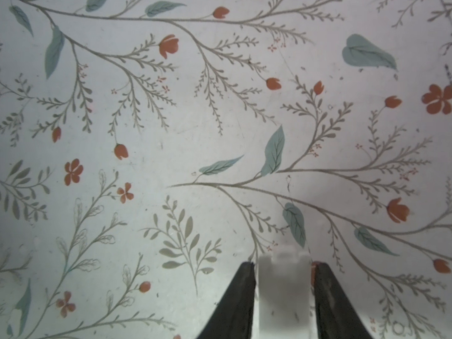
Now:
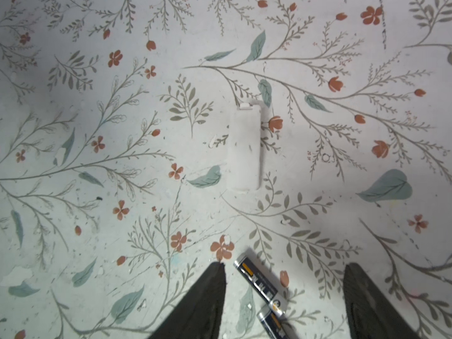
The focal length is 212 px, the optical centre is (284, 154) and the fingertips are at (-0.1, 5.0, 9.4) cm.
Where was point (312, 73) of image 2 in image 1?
[361, 192]
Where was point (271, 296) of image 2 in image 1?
out of view
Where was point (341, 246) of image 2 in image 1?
out of view
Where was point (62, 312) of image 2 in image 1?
out of view
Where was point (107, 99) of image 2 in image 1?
[70, 235]
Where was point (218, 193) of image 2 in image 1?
out of view
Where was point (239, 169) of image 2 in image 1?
out of view
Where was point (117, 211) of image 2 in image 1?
out of view
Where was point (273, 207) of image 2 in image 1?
out of view
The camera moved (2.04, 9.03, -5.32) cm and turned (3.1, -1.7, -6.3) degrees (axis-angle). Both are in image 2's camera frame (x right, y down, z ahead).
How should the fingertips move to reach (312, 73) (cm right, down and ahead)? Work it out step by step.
In image 1: (361, 192)
Lens distortion: small
Without the rotation = (361, 192) rotated by (-3.1, 1.7, 6.3) degrees = (364, 213)
Parallax in y = 213 - 73 = 140 px
Pixels from centre = 213 - 154 = 59 px
Depth = (focal length · move down - pixels from centre · move ahead) / parallax = (212 · 9.03 - 59 · (-5.32)) / 140 = (1914.36 - (-313.88)) / 140 = 2228.24 / 140 = 15.9 cm
Right of the camera ≈ 2.1 cm
Down from the camera ≈ -5.7 cm
From the fingertips = (right, down, depth) - fingertips = (2.1, -5.7, 15.9) - (-0.1, 5.0, 9.4) = (2.2, -10.7, 6.5) cm
Is that point where the fingertips would close? no
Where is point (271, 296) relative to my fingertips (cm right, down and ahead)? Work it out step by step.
In image 1: out of view, so can't triangulate
Depth by eye ≈ 13.5 cm
Right of the camera ≈ -0.8 cm
Down from the camera ≈ 8.5 cm
From the fingertips = (right, down, depth) - fingertips = (-0.8, 8.5, 13.5) - (-0.1, 5.0, 9.4) = (-0.7, 3.5, 4.1) cm
Is that point where the fingertips would close? no
